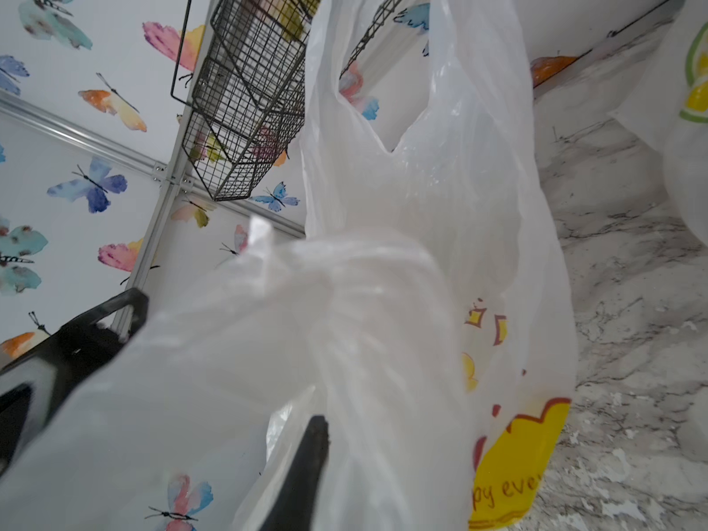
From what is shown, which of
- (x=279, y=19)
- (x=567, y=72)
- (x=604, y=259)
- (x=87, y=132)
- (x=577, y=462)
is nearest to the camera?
(x=577, y=462)

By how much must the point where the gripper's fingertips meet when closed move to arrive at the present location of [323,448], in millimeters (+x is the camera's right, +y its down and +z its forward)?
(-3, -6, -19)

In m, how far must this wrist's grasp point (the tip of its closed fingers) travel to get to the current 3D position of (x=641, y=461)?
0.309

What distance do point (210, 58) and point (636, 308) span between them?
0.579 m

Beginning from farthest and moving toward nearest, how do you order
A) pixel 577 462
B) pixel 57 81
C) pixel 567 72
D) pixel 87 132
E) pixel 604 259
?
pixel 87 132, pixel 57 81, pixel 567 72, pixel 604 259, pixel 577 462

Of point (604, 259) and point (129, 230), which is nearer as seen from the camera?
point (604, 259)

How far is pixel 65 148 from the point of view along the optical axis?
1.965ft

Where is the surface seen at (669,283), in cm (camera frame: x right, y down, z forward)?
(27.6, 1.5, 27.8)

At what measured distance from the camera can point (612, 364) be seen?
0.956 feet

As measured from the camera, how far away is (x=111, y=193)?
0.638 meters

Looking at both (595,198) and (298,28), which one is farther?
(298,28)

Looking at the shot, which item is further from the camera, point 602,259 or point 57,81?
point 57,81

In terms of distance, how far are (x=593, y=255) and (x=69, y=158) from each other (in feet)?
3.050

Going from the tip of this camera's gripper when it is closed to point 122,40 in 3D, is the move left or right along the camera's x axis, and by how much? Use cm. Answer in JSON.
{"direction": "left", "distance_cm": 35.4}

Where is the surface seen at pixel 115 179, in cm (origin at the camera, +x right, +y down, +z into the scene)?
(-54.9, -18.4, 64.6)

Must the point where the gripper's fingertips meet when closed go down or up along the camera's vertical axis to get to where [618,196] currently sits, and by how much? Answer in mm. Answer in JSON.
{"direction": "up", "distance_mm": 117}

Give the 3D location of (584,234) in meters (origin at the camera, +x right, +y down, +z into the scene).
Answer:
(0.250, -0.031, 0.339)

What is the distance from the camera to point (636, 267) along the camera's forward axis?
0.299 metres

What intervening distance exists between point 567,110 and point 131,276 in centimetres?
80.4

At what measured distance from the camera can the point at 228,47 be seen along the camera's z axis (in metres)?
0.410

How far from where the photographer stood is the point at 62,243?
57.2cm

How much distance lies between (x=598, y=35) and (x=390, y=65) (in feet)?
0.858

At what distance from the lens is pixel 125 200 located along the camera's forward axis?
2.143 feet

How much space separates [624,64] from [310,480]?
1.649ft

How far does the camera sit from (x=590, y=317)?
0.315 meters

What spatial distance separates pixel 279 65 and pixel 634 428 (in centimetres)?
56.6

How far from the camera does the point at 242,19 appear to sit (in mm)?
380
